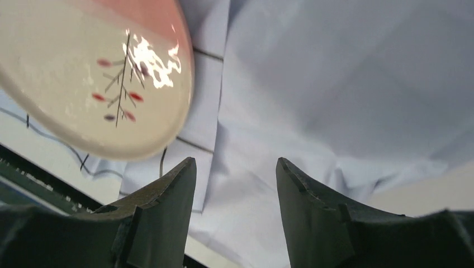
The side-to-side move that centers the gripper on the plate near (98, 61) is 11.4 centimeters to the left.
In the gripper's forward direction, the gap from the tips to the plate near (98, 61) measures 8.9 centimeters.
